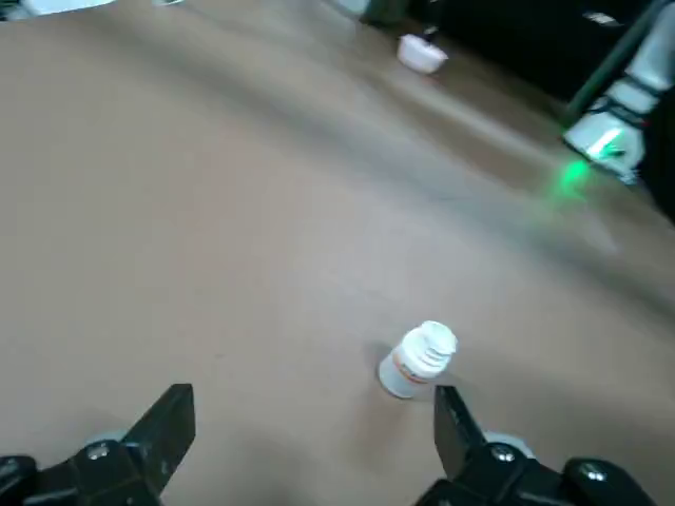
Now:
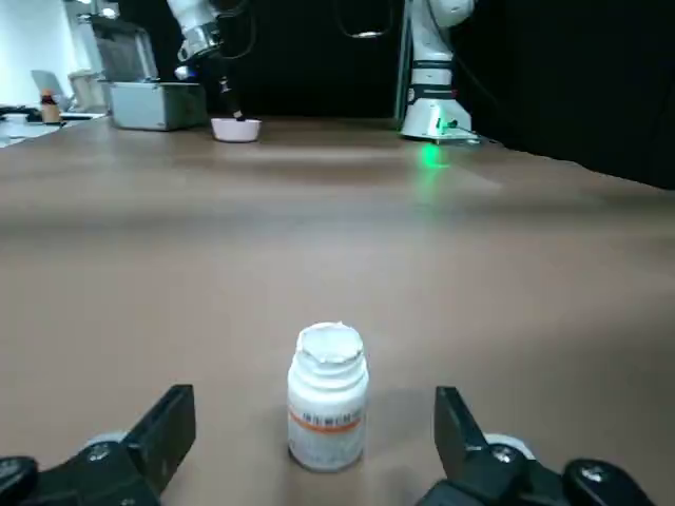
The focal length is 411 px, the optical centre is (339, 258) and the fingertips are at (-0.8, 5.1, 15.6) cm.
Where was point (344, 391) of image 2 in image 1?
[430, 367]
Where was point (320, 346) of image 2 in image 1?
[432, 337]
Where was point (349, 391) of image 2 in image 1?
[433, 368]
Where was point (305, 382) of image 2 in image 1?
[414, 350]
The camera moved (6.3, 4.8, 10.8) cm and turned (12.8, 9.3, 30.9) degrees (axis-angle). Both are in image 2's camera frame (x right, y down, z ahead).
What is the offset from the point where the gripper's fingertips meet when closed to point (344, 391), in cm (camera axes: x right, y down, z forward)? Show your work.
In image 1: (430, 367)
Lens distortion: small
With the camera's turn undone = (430, 367) rotated by (-12.8, -9.3, -30.9) degrees = (438, 414)
Shift in x = 438 − 344 = 94 px
Pixels from centre = 438 − 339 = 99 px
Depth = (focal length × move right − pixels from centre × move ahead) ÷ shift = (411 × 6.3 − 99 × 10.8) ÷ 94 = (2589.3 − 1069.2) ÷ 94 = 1520.1 ÷ 94 = 16.2 cm
Right of the camera = (x − centre x) × depth ÷ focal length = (344 − 339) × 16.2 ÷ 411 = 0.2 cm
Down from the camera = (y − centre y) × depth ÷ focal length = (391 − 258) × 16.2 ÷ 411 = 5.2 cm
Offset = (right, down, depth) − fingertips = (0.2, 5.2, 16.2) − (-0.8, 5.1, 15.6) = (1.0, 0.1, 0.6) cm
Is that point where the fingertips would close? maybe
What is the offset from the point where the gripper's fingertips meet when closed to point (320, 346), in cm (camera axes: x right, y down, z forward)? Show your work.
In image 1: (432, 337)
Lens distortion: small
With the camera's turn undone = (432, 337) rotated by (-12.8, -9.3, -30.9) degrees = (422, 385)
Shift in x = 422 − 320 = 102 px
Pixels from centre = 422 − 339 = 83 px
Depth = (focal length × move right − pixels from centre × move ahead) ÷ shift = (411 × 6.3 − 83 × 10.8) ÷ 102 = (2589.3 − 896.4) ÷ 102 = 1692.9 ÷ 102 = 16.6 cm
Right of the camera = (x − centre x) × depth ÷ focal length = (320 − 339) × 16.6 ÷ 411 = -0.8 cm
Down from the camera = (y − centre y) × depth ÷ focal length = (346 − 258) × 16.6 ÷ 411 = 3.6 cm
Offset = (right, down, depth) − fingertips = (-0.8, 3.6, 16.6) − (-0.8, 5.1, 15.6) = (0.0, -1.5, 1.0) cm
Is that point where the fingertips would close? maybe
